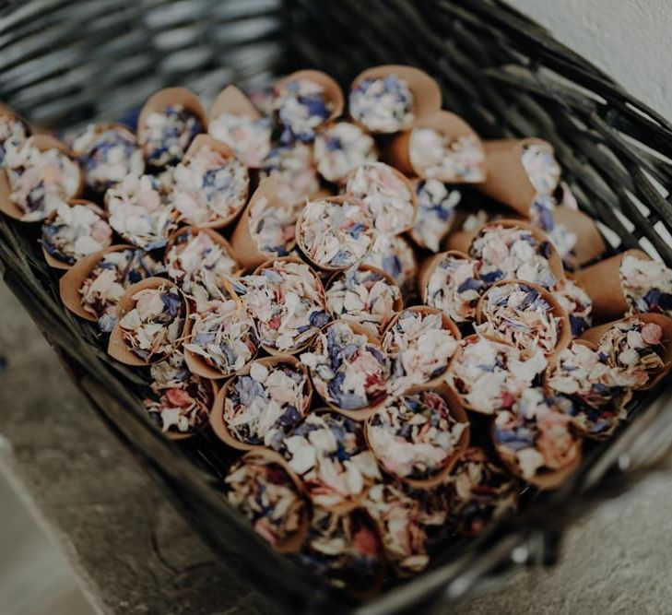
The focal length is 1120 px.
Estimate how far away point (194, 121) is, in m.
0.673
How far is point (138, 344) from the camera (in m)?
0.588
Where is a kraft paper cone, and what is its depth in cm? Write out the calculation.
Position in the image: (459, 446)
Edge pixels: (418, 488), (450, 388)
Apparent size = √((450 - 418)² + (488 - 388)²) = 105 px
Physical size ≈ 5.3 cm
Depth = focal length × physical size / apparent size = 1120 × 5.3 / 105 = 56.5 cm
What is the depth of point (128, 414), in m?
0.532
